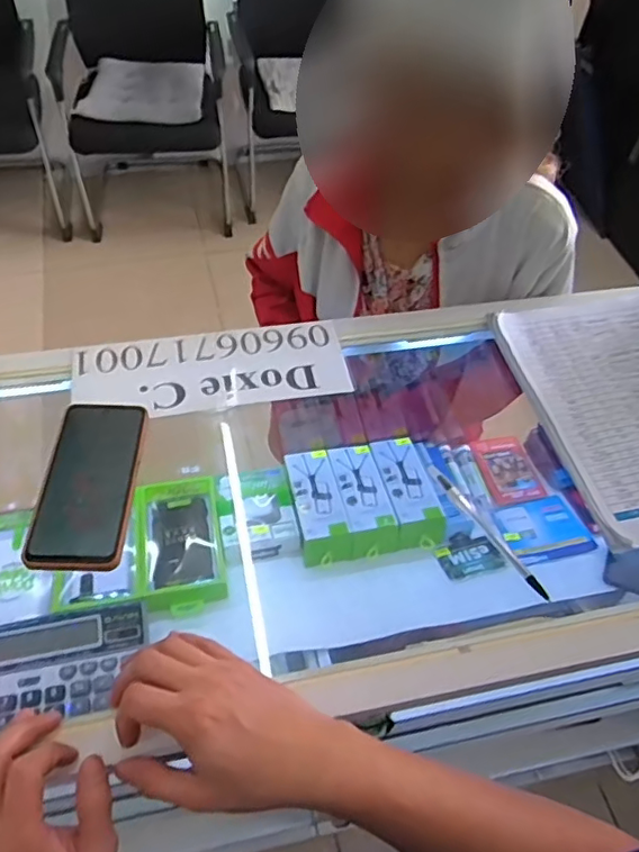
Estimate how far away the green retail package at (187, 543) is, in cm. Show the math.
Opposite edges: (185, 478), (185, 608)
Physical span across the line of sight ≈ 16.6 cm
Span in the image = 608 − 478 = 130 px
Focal length ≈ 630 px
Distance = focal length × physical span ÷ span in the image = 630 × 16.6 ÷ 130 = 80.4 cm
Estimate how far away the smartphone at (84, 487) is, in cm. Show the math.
Opposite edges: (96, 404), (68, 571)
Physical span across the line of sight ≈ 14.9 cm
Span in the image = √((96 − 68)² + (571 − 404)²) = 169 px
Distance = focal length × physical span ÷ span in the image = 630 × 14.9 ÷ 169 = 55.5 cm
